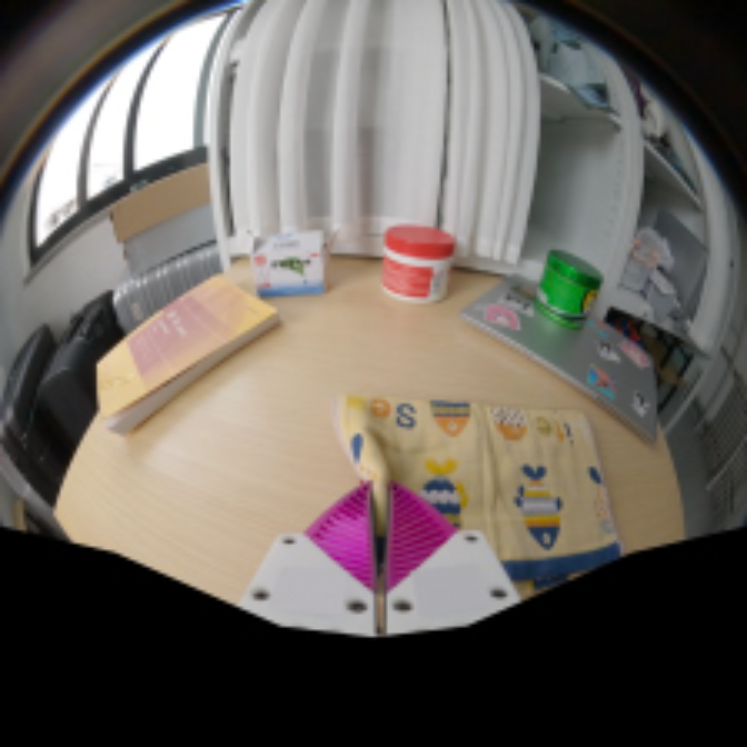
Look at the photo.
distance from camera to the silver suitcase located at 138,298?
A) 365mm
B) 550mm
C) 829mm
B) 550mm
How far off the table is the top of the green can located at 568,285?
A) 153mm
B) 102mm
B) 102mm
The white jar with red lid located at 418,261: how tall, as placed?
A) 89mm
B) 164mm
A) 89mm
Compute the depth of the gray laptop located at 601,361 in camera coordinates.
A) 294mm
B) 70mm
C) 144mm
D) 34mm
A) 294mm
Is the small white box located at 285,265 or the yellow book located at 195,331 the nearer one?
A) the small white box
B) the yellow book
B) the yellow book
